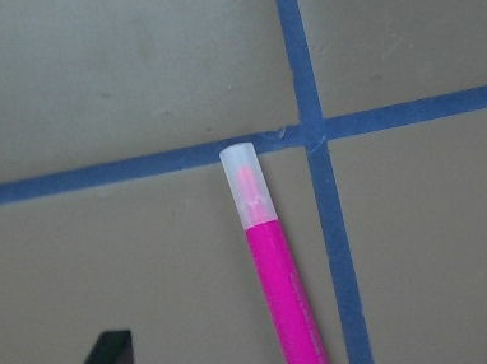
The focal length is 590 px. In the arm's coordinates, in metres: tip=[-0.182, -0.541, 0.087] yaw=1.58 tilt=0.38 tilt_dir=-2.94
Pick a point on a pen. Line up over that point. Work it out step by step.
Pen: at (300, 339)
Where the gripper would land: (310, 324)
Gap right in the image ≈ -0.005 m
Gap up in the image ≈ -0.005 m
Image right, in the arm's axes = (cos(yaw), sin(yaw)) = (cos(1.58), sin(1.58)) = (-0.009, 1.000)
Image up, in the arm's axes = (-sin(yaw), cos(yaw)) = (-1.000, -0.009)
Move = gap right × image right + gap up × image up = -0.005 × (-0.009, 1.000) + (-0.005) × (-1.000, -0.009) = (0.005, -0.005) m
New position = tip + move = (-0.182, -0.541) + (0.005, -0.005) = (-0.177, -0.546) m
Distance to move = √(0.005² + (-0.005)²) = 0.007 m
Lined up already (within 0.02 m)? 0.007 < 0.02, so yes
